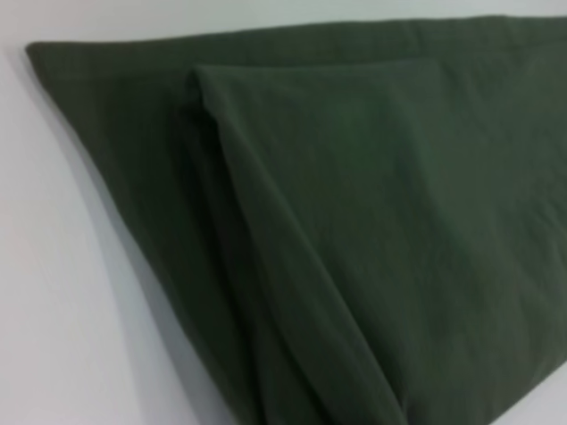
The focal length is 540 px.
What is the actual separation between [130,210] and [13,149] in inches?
1.85

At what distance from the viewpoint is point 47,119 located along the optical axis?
214 millimetres

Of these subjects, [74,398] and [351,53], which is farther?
[351,53]

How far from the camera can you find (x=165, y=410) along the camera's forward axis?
18.9cm

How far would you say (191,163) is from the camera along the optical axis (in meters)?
0.228

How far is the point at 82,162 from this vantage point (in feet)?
0.699

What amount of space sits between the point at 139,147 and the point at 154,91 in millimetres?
27

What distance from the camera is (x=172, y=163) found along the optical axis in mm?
226

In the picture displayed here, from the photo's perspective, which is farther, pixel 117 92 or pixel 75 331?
pixel 117 92

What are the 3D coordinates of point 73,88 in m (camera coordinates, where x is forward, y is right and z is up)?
(0.221, -0.085, 0.050)

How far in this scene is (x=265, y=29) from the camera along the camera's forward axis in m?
0.293

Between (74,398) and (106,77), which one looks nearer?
(74,398)

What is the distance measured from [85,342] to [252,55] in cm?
16.7

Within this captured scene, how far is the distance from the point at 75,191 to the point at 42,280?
3.6 cm

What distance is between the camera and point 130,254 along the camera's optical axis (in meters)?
0.206

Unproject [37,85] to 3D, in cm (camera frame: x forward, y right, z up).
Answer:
(21.8, -9.8, 5.1)

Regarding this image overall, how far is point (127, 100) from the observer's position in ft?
0.754
